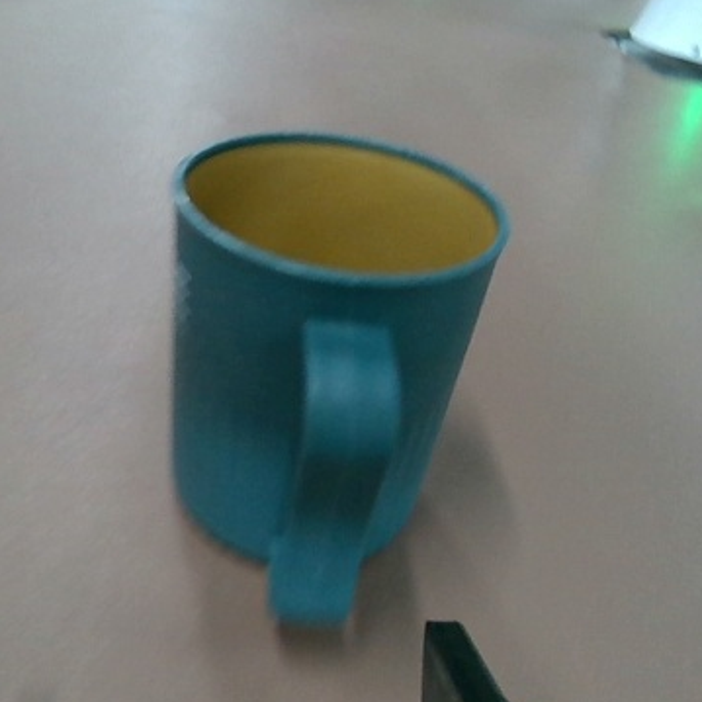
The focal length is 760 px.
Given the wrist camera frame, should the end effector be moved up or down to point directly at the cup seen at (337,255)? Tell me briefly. Up, in its own frame.
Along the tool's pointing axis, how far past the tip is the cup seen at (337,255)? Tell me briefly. 6.9 cm in the pointing direction.
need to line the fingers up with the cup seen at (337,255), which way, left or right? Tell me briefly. Right, as far as I can tell.
